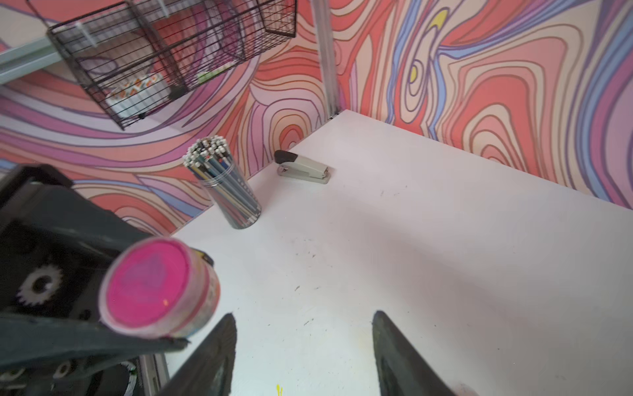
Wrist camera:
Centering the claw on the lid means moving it 5.7 cm to the left and 2.7 cm up.
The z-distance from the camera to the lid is 7.9 cm.
